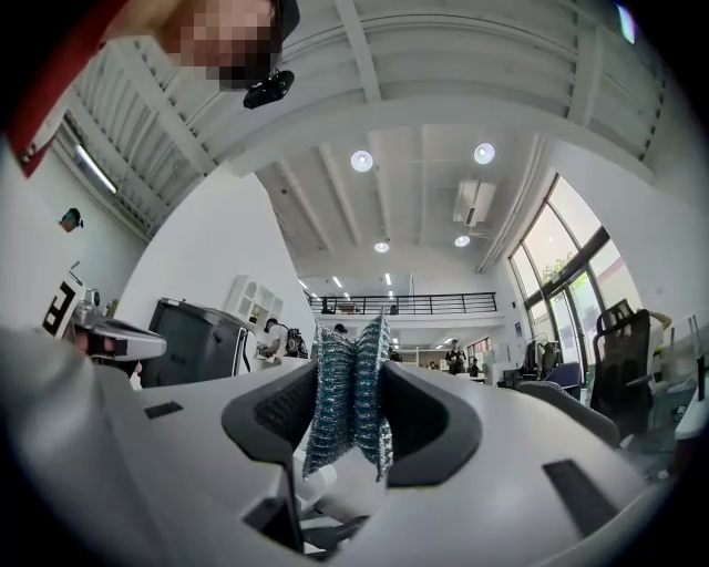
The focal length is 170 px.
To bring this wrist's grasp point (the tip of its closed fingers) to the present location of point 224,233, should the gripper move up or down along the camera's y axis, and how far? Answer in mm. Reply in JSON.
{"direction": "up", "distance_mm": 749}

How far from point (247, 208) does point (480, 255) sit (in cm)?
700.2

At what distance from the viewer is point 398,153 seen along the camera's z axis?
359.4 cm

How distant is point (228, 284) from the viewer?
201.7 centimetres

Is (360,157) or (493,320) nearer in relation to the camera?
(360,157)

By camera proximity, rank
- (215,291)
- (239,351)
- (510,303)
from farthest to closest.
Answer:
1. (510,303)
2. (215,291)
3. (239,351)

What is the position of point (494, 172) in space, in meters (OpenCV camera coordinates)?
(3.639, -2.890, 3.145)

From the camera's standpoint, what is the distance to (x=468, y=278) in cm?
519.9

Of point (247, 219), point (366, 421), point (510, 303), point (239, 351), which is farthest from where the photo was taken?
point (510, 303)

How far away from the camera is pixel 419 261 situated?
19.175ft

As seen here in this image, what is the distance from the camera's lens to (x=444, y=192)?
4138 millimetres

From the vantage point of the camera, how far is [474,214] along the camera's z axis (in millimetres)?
3873

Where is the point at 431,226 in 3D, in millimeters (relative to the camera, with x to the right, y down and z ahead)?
(2557, -1887, 5191)

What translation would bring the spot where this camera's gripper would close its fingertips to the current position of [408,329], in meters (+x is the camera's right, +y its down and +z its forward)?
(1.721, 1.466, 5.081)

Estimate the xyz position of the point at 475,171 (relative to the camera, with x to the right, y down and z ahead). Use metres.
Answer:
(3.144, -2.915, 3.336)

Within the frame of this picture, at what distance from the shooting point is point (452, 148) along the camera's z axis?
3.08 meters

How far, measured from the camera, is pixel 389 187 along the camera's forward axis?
4.45m

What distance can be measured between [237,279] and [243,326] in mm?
1602

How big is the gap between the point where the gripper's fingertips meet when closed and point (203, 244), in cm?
245.3

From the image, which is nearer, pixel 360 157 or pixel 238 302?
pixel 238 302

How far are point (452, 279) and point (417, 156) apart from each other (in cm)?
402.7

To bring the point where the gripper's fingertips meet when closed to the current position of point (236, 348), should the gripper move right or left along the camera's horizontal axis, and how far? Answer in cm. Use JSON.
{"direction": "left", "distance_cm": 78.6}

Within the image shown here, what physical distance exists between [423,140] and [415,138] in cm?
20.1

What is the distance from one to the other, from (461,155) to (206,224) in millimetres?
5321

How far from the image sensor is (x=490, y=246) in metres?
4.39

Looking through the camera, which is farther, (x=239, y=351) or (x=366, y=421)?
(x=239, y=351)

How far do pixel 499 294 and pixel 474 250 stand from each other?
183.1 cm
